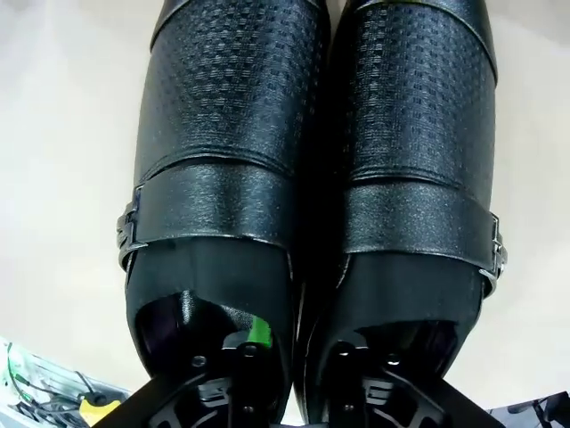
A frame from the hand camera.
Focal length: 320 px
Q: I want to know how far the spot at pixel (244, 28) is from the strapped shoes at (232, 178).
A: About 5.5 centimetres, straight-line.
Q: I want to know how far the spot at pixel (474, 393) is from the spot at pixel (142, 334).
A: About 27.8 centimetres, straight-line.
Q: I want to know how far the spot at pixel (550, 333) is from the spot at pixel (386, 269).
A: About 24.7 centimetres, straight-line.
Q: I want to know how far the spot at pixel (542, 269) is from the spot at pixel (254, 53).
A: About 23.1 centimetres, straight-line.
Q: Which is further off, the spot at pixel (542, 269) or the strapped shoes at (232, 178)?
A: It would be the spot at pixel (542, 269).
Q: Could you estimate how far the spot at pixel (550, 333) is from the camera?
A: Looks like 20.0 centimetres.
